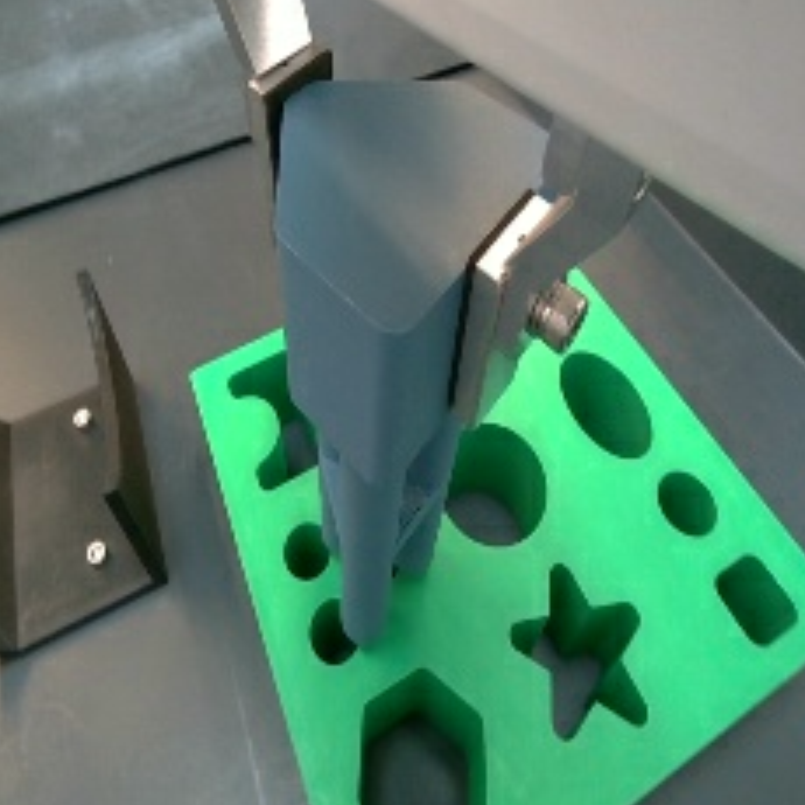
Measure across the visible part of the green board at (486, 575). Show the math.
Real size ≈ 23.8 cm
Edges: (263, 638), (758, 500)
Apparent size = √((758 − 263)² + (638 − 500)²) = 514 px
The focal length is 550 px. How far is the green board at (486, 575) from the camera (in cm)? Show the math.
Depth = focal length × real size / apparent size = 550 × 23.8 / 514 = 25.5 cm
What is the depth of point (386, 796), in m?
0.252
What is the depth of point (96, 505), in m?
0.321
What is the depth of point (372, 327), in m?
0.111
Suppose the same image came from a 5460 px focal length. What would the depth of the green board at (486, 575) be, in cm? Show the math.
Depth = focal length × real size / apparent size = 5460 × 23.8 / 514 = 252.8 cm
